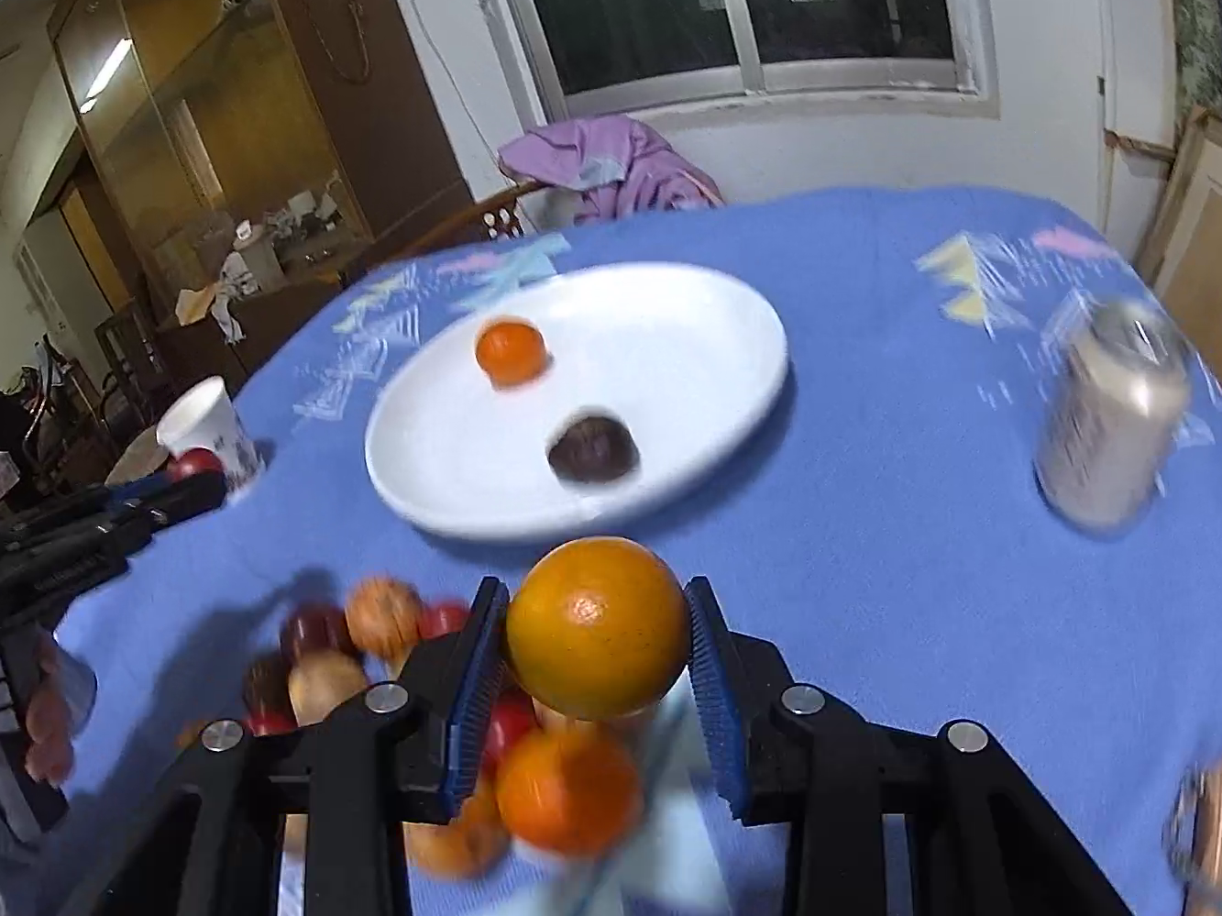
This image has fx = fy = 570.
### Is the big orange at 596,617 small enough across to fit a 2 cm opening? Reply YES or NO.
NO

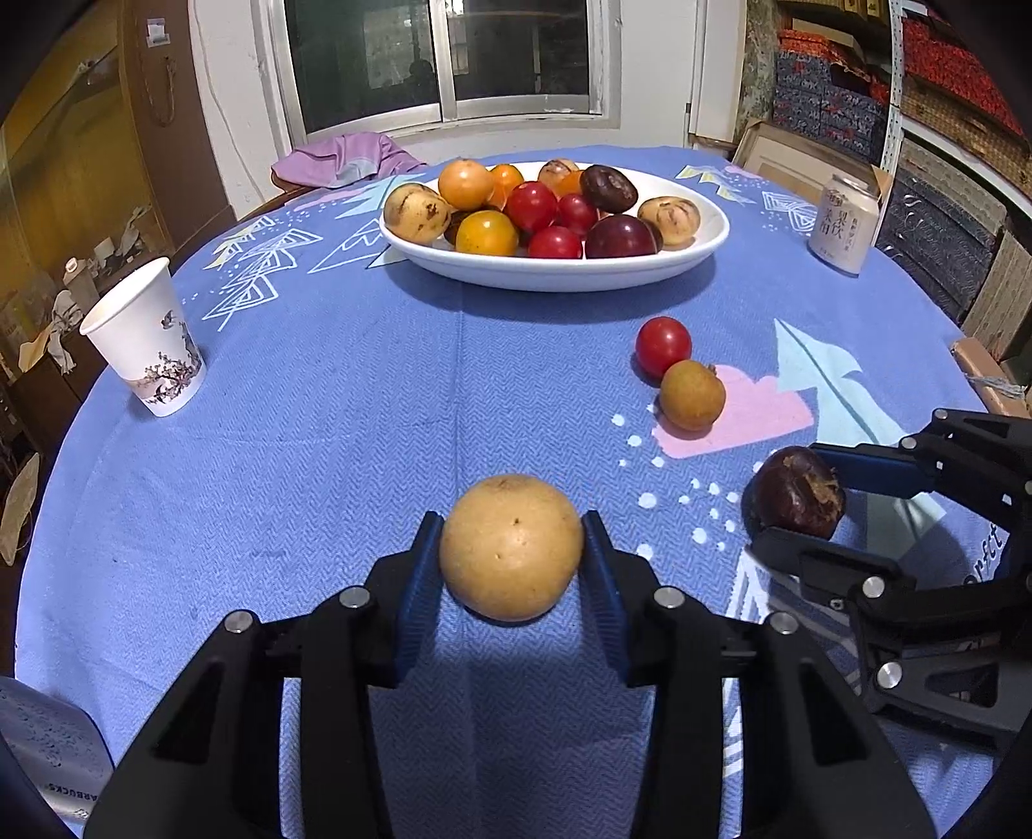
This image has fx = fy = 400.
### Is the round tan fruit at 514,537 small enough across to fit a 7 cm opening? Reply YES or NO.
YES

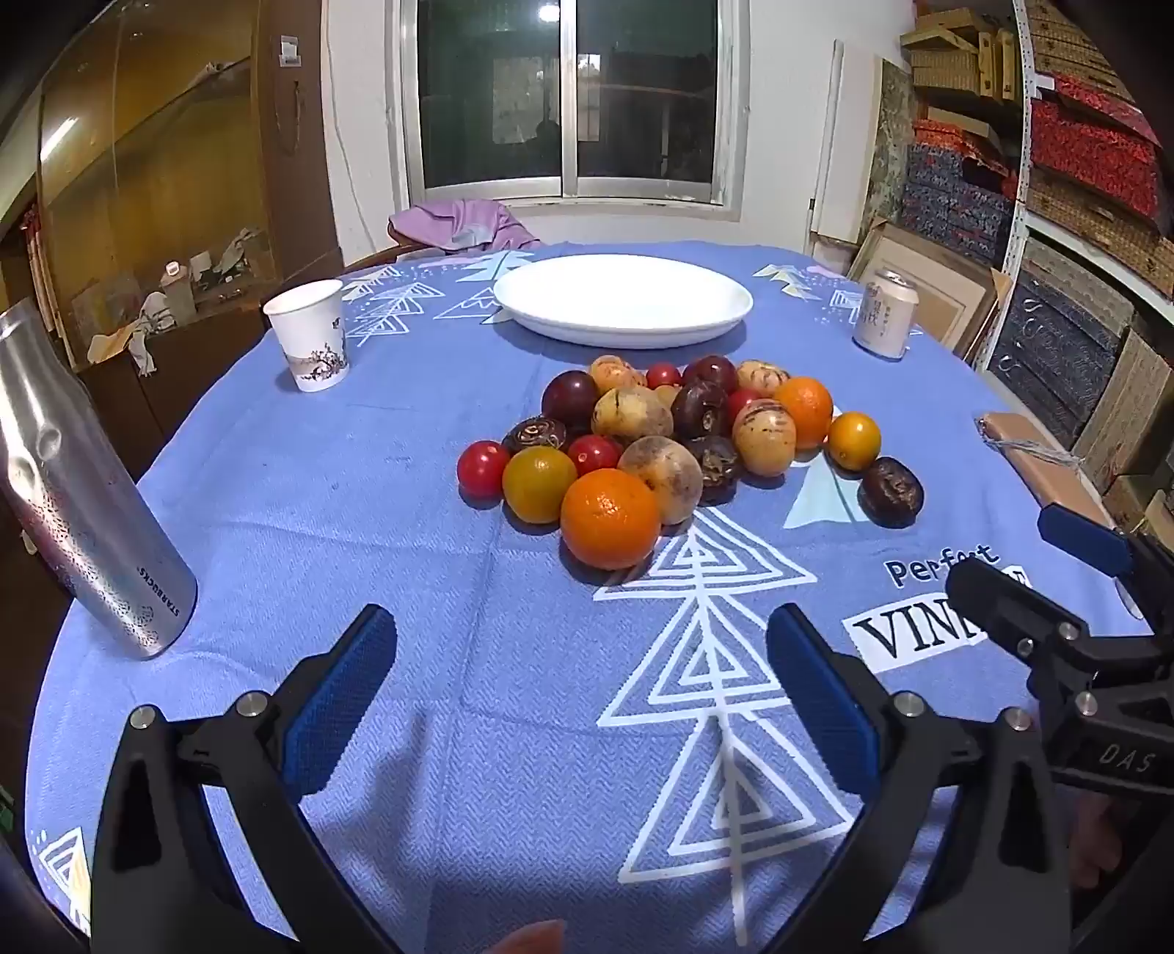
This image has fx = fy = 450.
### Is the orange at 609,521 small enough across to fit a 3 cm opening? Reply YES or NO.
NO

